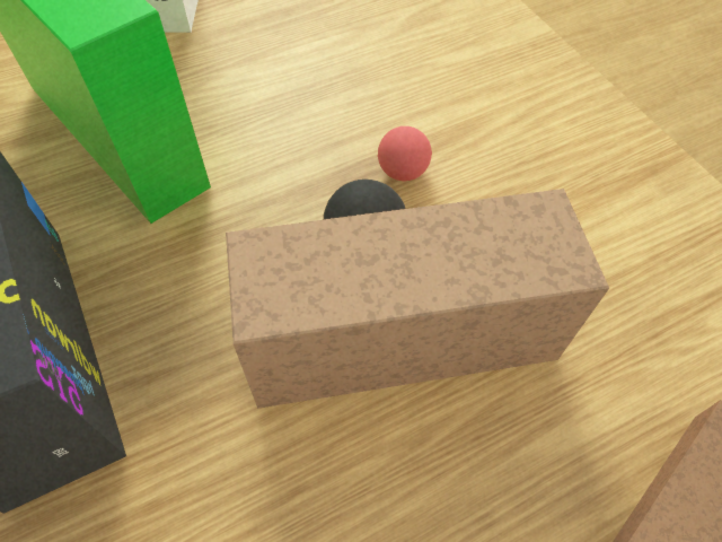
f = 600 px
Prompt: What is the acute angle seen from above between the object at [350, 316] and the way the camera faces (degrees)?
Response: Approximately 79 degrees

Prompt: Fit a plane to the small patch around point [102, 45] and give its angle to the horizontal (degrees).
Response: Approximately 90 degrees

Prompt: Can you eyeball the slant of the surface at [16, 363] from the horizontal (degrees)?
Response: Approximately 0 degrees

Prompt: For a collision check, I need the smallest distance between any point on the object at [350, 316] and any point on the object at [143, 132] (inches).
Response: Approximately 3 inches

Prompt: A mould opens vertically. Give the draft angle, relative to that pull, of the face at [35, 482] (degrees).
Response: Approximately 0 degrees

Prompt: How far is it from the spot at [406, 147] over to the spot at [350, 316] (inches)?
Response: Approximately 5 inches

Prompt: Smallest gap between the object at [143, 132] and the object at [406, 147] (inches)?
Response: Approximately 4 inches

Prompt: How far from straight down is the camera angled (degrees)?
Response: Approximately 32 degrees

